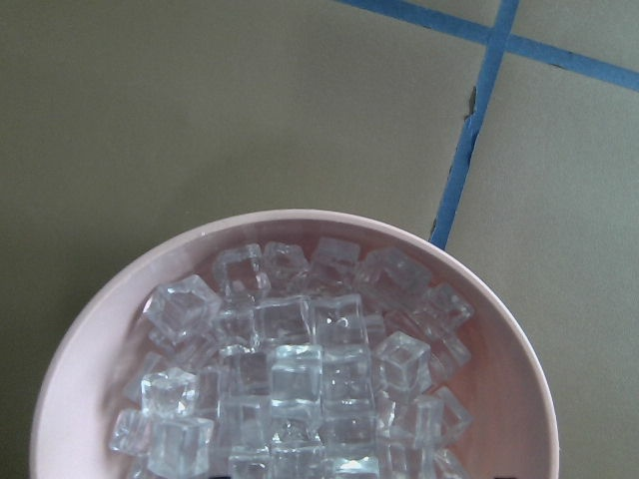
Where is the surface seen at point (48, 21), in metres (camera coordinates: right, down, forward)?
(-0.150, -0.120, 0.254)

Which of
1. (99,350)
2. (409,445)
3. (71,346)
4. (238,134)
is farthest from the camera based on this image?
(238,134)

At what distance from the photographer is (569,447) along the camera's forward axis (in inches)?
11.18

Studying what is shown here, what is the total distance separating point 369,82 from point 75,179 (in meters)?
0.176

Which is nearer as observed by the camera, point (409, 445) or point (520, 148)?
point (409, 445)

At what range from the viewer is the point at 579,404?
0.281 meters

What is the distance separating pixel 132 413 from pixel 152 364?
0.99 inches

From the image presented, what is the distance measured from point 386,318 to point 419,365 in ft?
0.085

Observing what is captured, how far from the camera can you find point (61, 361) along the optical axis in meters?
0.168

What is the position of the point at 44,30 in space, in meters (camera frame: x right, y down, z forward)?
(-0.153, -0.115, 0.254)

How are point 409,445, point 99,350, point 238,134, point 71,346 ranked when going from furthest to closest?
point 238,134
point 409,445
point 99,350
point 71,346

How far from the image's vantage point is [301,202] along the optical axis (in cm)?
26.6

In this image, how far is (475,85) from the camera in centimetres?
26.2

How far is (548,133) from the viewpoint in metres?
0.266

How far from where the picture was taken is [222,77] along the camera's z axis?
10.18 inches

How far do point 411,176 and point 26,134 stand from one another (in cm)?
21.9

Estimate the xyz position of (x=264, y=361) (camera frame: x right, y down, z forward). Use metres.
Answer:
(-0.026, 0.057, 0.213)

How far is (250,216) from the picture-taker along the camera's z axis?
0.547 feet

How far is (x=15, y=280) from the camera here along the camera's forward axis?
266 mm

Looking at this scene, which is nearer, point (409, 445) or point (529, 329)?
point (409, 445)

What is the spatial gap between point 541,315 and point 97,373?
0.242 metres

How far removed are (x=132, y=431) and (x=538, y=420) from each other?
17.9cm
